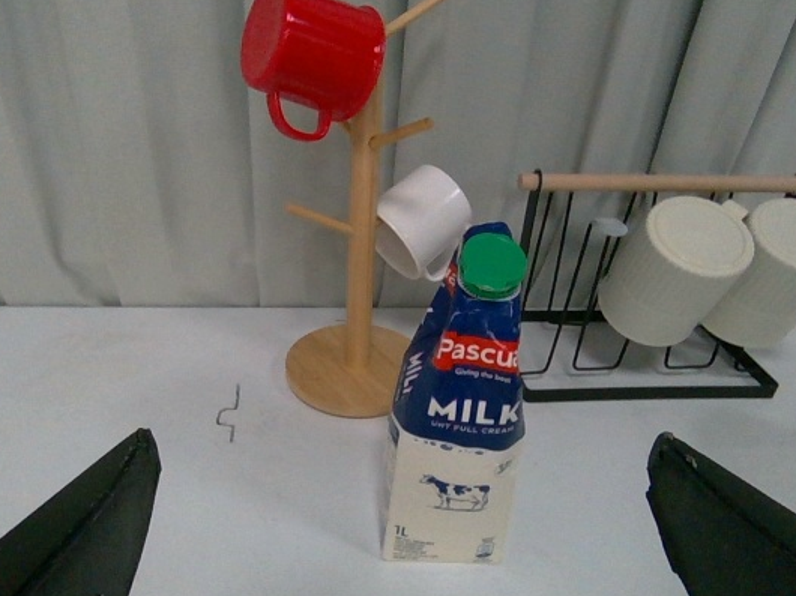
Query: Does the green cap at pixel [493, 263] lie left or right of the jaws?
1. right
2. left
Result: 1. right
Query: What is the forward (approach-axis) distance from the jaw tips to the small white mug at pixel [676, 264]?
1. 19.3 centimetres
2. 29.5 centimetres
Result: 2. 29.5 centimetres
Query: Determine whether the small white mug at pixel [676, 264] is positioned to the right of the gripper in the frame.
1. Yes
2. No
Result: 1. Yes
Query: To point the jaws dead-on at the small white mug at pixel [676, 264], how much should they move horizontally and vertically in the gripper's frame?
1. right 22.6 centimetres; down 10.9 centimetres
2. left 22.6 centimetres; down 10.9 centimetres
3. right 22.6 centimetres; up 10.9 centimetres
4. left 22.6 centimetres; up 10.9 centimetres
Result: 1. right 22.6 centimetres; down 10.9 centimetres
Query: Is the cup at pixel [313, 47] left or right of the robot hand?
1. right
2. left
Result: 2. left
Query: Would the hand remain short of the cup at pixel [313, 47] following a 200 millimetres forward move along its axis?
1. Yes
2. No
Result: 1. Yes
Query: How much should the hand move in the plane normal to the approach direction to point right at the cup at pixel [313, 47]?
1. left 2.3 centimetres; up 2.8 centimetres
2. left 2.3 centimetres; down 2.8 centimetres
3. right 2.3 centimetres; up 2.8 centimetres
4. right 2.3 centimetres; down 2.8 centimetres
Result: 1. left 2.3 centimetres; up 2.8 centimetres
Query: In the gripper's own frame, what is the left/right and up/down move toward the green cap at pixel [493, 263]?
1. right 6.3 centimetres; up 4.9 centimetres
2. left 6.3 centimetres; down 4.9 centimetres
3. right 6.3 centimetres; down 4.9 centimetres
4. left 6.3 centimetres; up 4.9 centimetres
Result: 3. right 6.3 centimetres; down 4.9 centimetres
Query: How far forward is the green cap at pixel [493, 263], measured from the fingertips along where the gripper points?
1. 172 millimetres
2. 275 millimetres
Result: 1. 172 millimetres
